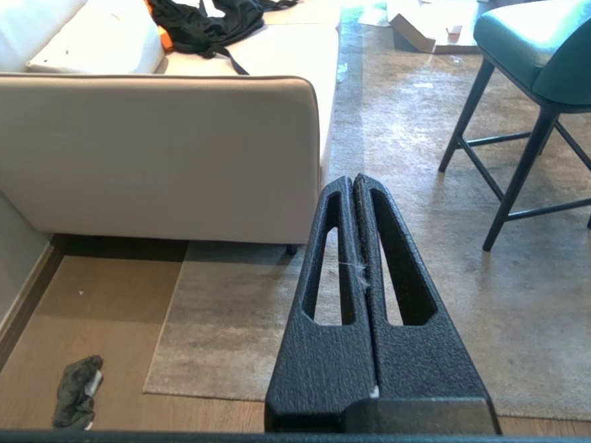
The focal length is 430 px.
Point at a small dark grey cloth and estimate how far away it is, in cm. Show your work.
Position in the image: (78, 391)
Edges: (57, 387), (94, 395)
Span in the image = sqrt((94 - 57)^2 + (395 - 387)^2) = 38 px
Real span ≈ 9.8 cm
Depth = focal length * real span / span in the image = 430 * 9.8 / 38 = 110.9 cm
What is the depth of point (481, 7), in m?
2.389
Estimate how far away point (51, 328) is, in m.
1.221
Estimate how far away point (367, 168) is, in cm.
159.2
